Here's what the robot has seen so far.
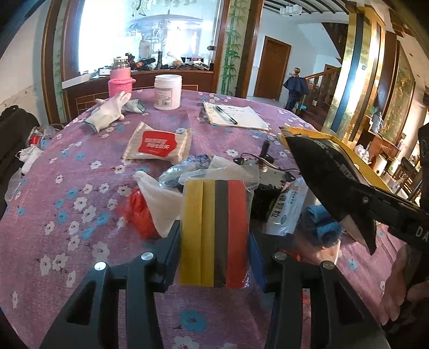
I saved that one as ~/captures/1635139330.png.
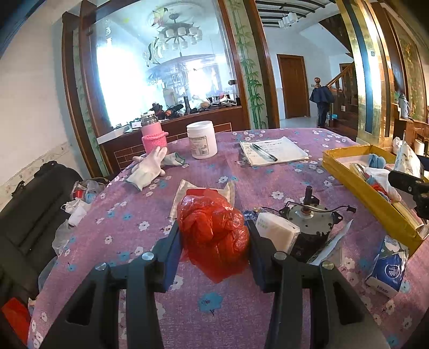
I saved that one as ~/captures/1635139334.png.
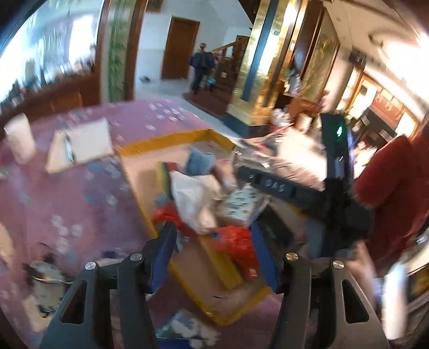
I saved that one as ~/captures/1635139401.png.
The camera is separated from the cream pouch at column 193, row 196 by 21.4 centimeters.
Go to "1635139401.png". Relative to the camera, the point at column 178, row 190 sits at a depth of 22.7 centimeters.
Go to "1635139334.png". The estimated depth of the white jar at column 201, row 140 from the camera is 48.7 centimeters.
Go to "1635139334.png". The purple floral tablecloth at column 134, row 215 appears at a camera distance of 31.2 centimeters.
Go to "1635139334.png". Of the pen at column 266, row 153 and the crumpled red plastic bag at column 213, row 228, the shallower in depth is the crumpled red plastic bag.
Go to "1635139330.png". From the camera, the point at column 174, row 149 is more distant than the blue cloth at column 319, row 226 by 10.2 centimeters.
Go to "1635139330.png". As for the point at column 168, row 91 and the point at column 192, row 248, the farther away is the point at column 168, row 91.
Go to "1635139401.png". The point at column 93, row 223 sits 19.1 centimeters from the camera.
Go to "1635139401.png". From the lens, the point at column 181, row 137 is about 34.6 centimeters away.
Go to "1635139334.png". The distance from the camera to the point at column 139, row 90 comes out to 119.8 centimeters.
